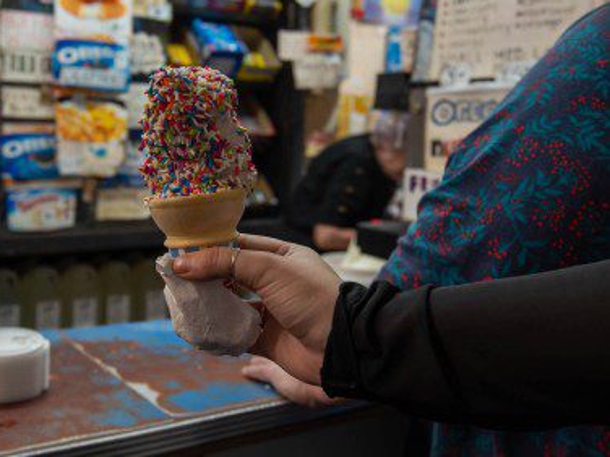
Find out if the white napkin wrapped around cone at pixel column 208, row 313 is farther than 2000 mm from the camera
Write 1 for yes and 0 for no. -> 0
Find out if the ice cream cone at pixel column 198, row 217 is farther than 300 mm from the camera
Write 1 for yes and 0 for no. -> 1
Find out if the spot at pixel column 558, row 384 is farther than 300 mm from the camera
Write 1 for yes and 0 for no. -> 1
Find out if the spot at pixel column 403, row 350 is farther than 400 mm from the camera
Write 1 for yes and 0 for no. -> 1
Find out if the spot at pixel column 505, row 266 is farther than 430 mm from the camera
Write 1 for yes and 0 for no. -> 1
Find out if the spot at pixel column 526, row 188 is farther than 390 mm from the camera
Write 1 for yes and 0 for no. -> 1
